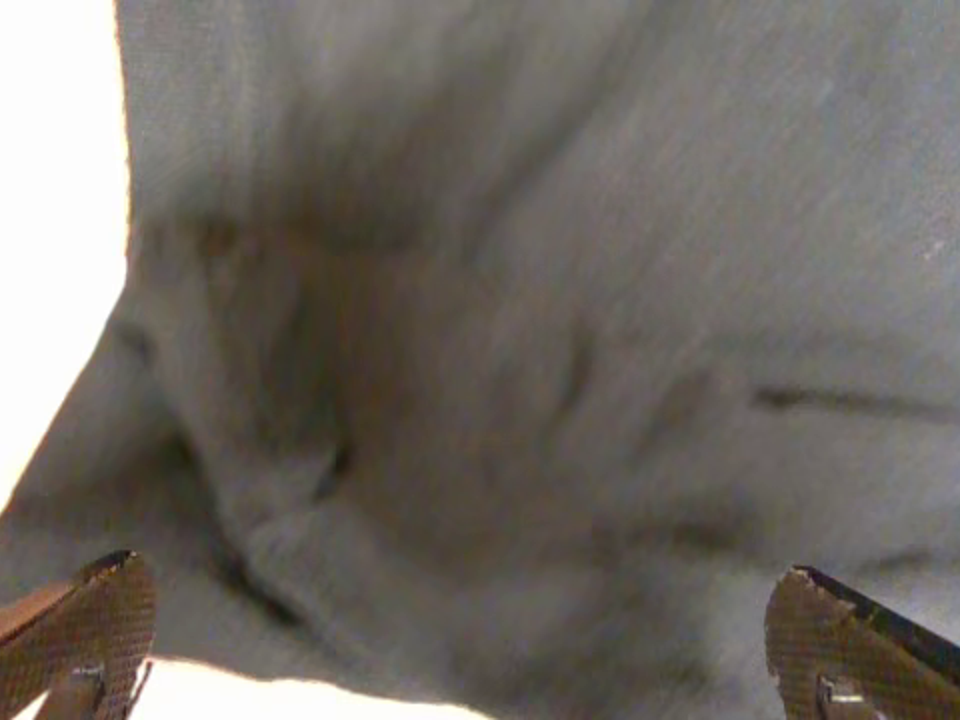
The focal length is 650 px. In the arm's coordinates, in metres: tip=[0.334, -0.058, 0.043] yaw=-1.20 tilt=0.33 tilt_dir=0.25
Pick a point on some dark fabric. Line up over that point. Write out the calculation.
Dark fabric: pixel (605, 329)
Spot straight below the gripper: (454, 482)
Gap right in the image ≈ 0.033 m
Gap up in the image ≈ 0.035 m
Image right, in the arm's axes = (cos(yaw), sin(yaw)) = (cos(-1.20), sin(-1.20)) = (0.362, -0.932)
Image up, in the arm's axes = (-sin(yaw), cos(yaw)) = (0.932, 0.362)
Move = gap right × image right + gap up × image up = 0.033 × (0.362, -0.932) + 0.035 × (0.932, 0.362) = (0.045, -0.018) m
Target = tip + move = (0.334, -0.058) + (0.045, -0.018) = (0.379, -0.076) m
Distance to move = √(0.045² + (-0.018)²) = 0.048 m
Lined up to begin with (within 0.02 m)? 0.048 ≥ 0.02, so no
